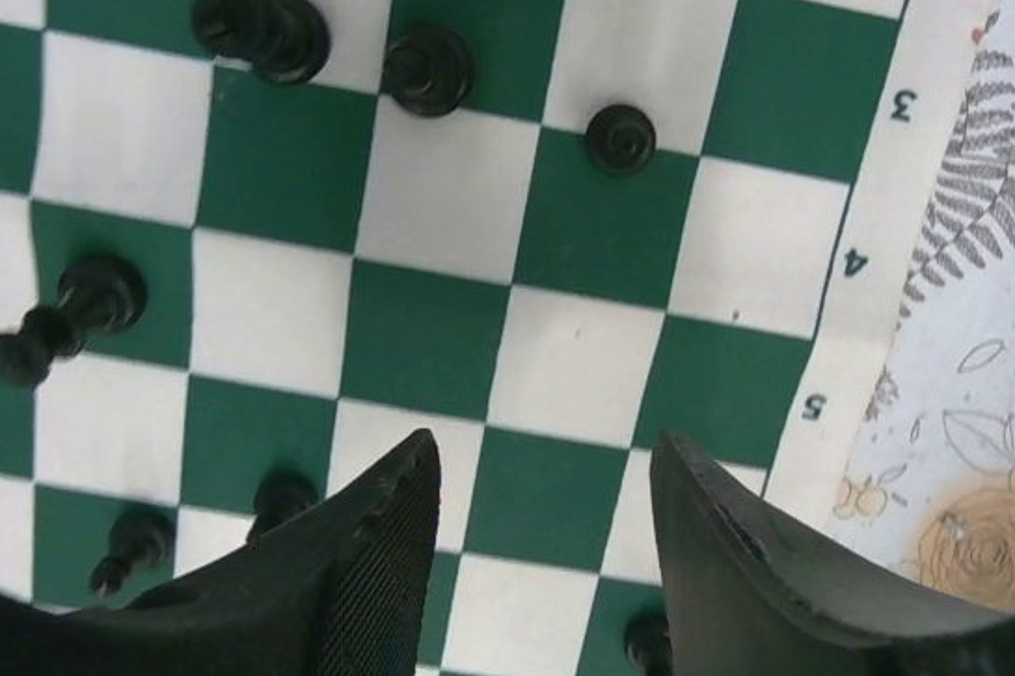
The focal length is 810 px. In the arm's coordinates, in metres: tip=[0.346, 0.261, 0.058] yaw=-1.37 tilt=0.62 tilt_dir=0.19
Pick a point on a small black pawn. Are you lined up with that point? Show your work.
Small black pawn: at (101, 295)
Spot straight below the gripper: (547, 371)
Error right in the image ≈ -0.101 m
Error up in the image ≈ 0.023 m
Image right, in the arm's axes = (cos(yaw), sin(yaw)) = (cos(-1.37), sin(-1.37)) = (0.199, -0.980)
Image up, in the arm's axes = (-sin(yaw), cos(yaw)) = (0.980, 0.199)
Move = error right × image right + error up × image up = -0.101 × (0.199, -0.980) + 0.023 × (0.980, 0.199) = (0.002, 0.104) m
Goal = tip + move = (0.346, 0.261) + (0.002, 0.104) = (0.348, 0.365) m
Length of the move = √(0.002² + 0.104²) = 0.104 m
Lined up (within 0.02 m)? 0.104 ≥ 0.02, so no
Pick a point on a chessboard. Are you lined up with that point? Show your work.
Chessboard: at (414, 276)
Spot straight below the gripper: (547, 371)
Error right in the image ≈ -0.031 m
Error up in the image ≈ 0.025 m
Image right, in the arm's axes = (cos(yaw), sin(yaw)) = (cos(-1.37), sin(-1.37)) = (0.199, -0.980)
Image up, in the arm's axes = (-sin(yaw), cos(yaw)) = (0.980, 0.199)
Move = error right × image right + error up × image up = -0.031 × (0.199, -0.980) + 0.025 × (0.980, 0.199) = (0.018, 0.035) m
Goal = tip + move = (0.346, 0.261) + (0.018, 0.035) = (0.364, 0.296) m
Length of the move = √(0.018² + 0.035²) = 0.039 m
Lined up (within 0.02 m)? 0.039 ≥ 0.02, so no
